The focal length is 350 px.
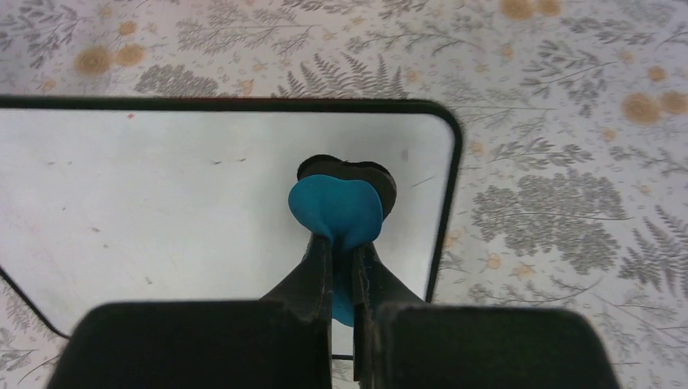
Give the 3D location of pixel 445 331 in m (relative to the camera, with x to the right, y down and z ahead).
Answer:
(0.009, 0.012, 0.033)

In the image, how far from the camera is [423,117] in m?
0.160

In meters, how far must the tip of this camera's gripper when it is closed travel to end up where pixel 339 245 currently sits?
0.027

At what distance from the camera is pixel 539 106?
380 millimetres

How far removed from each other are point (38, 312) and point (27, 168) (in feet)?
0.486

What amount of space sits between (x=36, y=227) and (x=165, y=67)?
0.787 ft

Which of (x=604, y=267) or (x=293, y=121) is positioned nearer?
(x=293, y=121)

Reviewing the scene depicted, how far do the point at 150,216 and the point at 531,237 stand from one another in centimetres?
32.4

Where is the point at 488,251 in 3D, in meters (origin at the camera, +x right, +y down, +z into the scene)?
(0.135, 0.050, 0.334)

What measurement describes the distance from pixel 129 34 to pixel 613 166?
55.1 centimetres

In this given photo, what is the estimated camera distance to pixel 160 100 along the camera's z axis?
0.164m

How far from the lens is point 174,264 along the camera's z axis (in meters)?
0.228

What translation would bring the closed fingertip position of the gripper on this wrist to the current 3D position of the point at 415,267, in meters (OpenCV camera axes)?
(0.043, 0.025, 0.068)

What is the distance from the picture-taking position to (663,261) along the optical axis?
0.333 metres

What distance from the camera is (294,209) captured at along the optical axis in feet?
0.408

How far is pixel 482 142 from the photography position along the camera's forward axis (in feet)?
1.203

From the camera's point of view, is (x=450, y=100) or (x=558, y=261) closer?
(x=558, y=261)

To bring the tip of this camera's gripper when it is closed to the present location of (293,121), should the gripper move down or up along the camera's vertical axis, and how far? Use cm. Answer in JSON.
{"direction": "up", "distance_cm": 5.4}

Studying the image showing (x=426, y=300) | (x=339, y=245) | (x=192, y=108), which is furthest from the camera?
(x=426, y=300)

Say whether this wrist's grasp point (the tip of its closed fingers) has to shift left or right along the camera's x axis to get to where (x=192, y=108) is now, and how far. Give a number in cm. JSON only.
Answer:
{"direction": "left", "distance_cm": 7.1}

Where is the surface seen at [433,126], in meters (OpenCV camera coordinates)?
(0.040, -0.034, 0.162)

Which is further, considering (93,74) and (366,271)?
(93,74)

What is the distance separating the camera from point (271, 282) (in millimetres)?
232

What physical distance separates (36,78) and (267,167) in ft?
1.247

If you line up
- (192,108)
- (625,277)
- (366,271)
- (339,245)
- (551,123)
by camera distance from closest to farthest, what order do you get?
(366,271) → (339,245) → (192,108) → (625,277) → (551,123)

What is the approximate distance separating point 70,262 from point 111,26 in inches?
12.23

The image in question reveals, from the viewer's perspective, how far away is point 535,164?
361 mm
